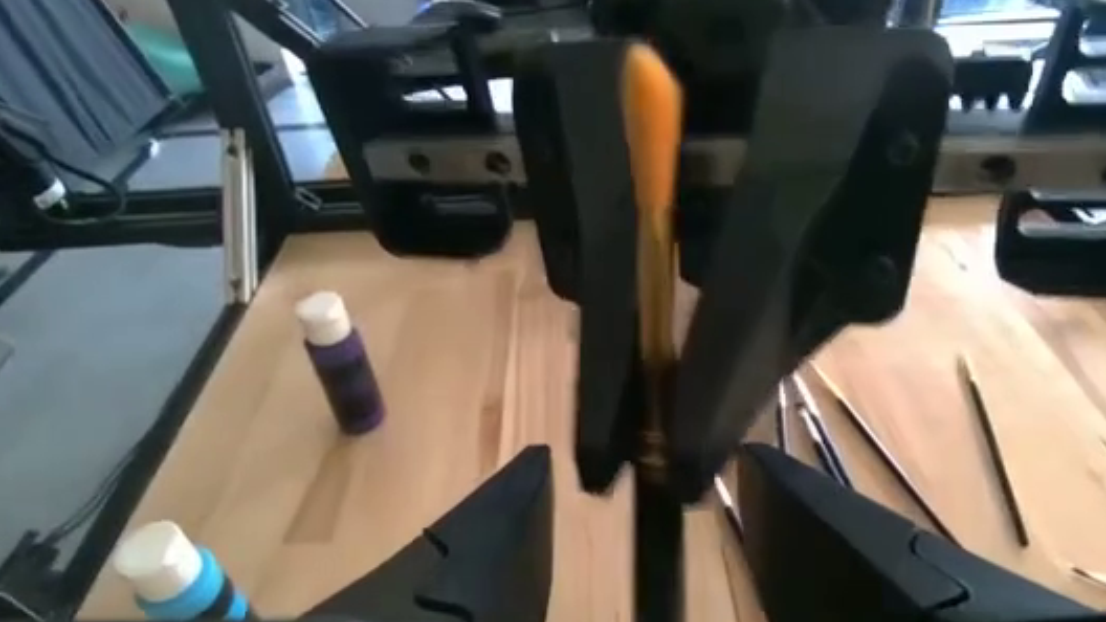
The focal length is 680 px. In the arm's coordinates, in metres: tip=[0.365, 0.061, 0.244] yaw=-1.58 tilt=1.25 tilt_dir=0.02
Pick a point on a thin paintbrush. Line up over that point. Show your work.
Thin paintbrush: pixel (648, 334)
Spot straight below the gripper: (660, 467)
Error right in the picture ~ -0.001 m
Error up in the picture ~ 0.004 m
Picture right, in the arm's axes = (cos(yaw), sin(yaw)) = (cos(-1.58), sin(-1.58)) = (-0.009, -1.000)
Picture up, in the arm's axes = (-sin(yaw), cos(yaw)) = (1.000, -0.009)
Move = error right * picture right + error up * picture up = -0.001 * (-0.009, -1.000) + 0.004 * (1.000, -0.009) = (0.004, 0.001) m
Goal = tip + move = (0.365, 0.061) + (0.004, 0.001) = (0.369, 0.062) m
Length of the move = sqrt(0.004**2 + 0.001**2) = 0.004 m
Lined up before moving (within 0.02 m)? 0.004 < 0.02, so yes
